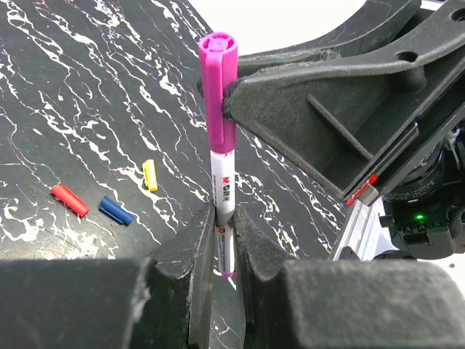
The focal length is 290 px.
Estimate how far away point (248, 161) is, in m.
0.507
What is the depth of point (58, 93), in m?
0.355
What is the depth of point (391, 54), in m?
0.117
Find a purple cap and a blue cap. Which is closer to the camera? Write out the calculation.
Purple cap: pixel (216, 46), depth ≈ 8.7 cm
Blue cap: pixel (107, 206), depth ≈ 31.7 cm
Compare the depths: 8.7 < 31.7
Closer to the camera: purple cap
